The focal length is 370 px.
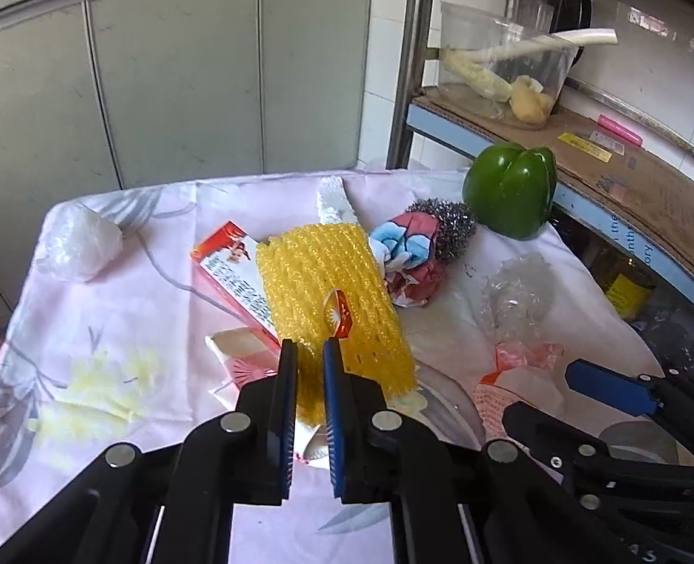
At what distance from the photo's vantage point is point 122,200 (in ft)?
0.99

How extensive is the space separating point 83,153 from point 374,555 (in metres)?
0.82

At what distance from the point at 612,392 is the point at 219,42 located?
34.87 inches

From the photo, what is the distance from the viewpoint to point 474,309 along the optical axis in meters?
0.27

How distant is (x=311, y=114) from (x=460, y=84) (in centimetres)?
57.2

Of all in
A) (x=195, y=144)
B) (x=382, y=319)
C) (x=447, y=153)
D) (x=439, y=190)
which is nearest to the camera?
(x=382, y=319)

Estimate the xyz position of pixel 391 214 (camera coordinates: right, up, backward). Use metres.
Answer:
(0.041, 0.062, -0.341)

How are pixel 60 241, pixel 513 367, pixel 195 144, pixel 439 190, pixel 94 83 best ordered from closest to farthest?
pixel 513 367, pixel 60 241, pixel 439 190, pixel 94 83, pixel 195 144

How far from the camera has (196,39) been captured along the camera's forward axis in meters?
0.63

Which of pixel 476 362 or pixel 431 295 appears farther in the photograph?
pixel 431 295

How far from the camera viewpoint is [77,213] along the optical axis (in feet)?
0.74

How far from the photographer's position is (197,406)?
7.75 inches

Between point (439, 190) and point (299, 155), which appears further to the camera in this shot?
point (299, 155)

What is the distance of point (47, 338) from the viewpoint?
20.3cm

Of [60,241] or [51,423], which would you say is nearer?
[51,423]

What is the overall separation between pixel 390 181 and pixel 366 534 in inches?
12.01

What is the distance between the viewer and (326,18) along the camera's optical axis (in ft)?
2.66

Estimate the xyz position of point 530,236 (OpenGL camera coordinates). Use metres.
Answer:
(0.184, 0.042, -0.339)

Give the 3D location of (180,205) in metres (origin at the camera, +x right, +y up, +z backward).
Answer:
(-0.152, 0.069, -0.313)

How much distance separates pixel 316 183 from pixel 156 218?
0.15m

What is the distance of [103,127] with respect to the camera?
0.60 metres

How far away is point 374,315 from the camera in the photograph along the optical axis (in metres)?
0.15

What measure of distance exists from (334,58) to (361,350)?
100.8 centimetres
